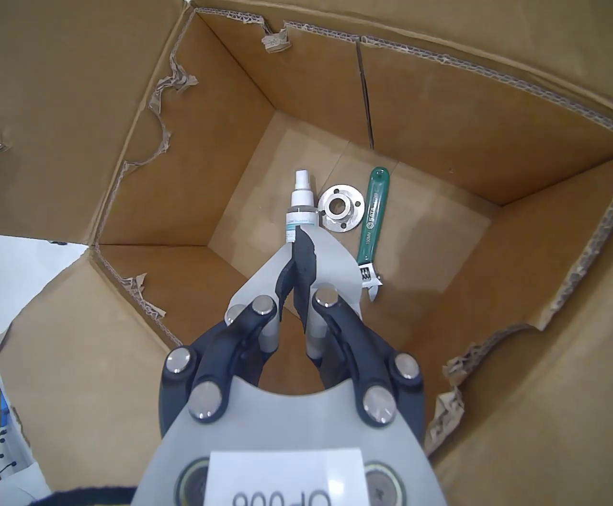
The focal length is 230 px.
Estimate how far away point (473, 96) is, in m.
0.119
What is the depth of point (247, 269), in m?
0.322
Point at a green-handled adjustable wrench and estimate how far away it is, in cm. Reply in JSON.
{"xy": [380, 176], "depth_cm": 24.7}
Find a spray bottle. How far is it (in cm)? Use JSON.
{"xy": [303, 211], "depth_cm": 25.0}
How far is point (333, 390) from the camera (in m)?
0.061
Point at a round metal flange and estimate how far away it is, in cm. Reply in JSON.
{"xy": [341, 202], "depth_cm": 27.2}
